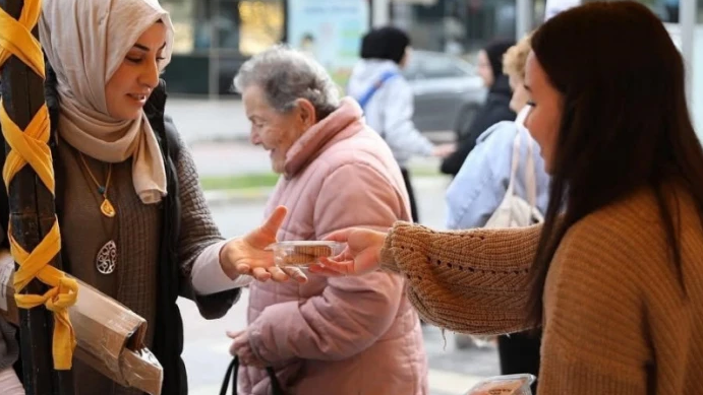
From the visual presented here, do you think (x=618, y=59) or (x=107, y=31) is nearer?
(x=618, y=59)

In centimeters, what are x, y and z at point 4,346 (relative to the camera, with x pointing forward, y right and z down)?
(265, -70, 30)

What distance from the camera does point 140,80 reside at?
274cm

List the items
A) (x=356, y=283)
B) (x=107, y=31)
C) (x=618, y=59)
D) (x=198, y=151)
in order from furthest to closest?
1. (x=198, y=151)
2. (x=356, y=283)
3. (x=107, y=31)
4. (x=618, y=59)

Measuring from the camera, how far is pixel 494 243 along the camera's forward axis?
9.05 feet

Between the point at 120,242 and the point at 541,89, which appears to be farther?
the point at 120,242

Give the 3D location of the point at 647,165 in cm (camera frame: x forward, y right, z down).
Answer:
(212, 48, -5)

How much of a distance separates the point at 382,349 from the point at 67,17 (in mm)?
1584

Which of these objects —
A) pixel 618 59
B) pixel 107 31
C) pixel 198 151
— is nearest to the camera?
pixel 618 59

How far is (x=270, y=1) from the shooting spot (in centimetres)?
3275

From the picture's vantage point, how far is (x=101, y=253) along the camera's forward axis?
2.80 m

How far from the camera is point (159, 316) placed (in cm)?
293

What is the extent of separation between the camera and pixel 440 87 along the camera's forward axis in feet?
78.2

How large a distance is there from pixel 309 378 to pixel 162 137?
1.10m

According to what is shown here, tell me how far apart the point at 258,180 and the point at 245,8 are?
14.7m

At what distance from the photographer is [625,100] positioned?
211cm

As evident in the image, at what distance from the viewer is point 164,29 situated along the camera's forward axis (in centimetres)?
280

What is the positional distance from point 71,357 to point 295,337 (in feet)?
4.49

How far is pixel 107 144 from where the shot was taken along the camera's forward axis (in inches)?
108

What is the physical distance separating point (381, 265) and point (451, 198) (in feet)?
9.60

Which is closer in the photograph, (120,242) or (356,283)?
(120,242)

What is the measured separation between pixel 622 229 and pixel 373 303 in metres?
1.67

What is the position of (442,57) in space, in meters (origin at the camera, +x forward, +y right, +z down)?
(24.54, 1.70, -2.63)
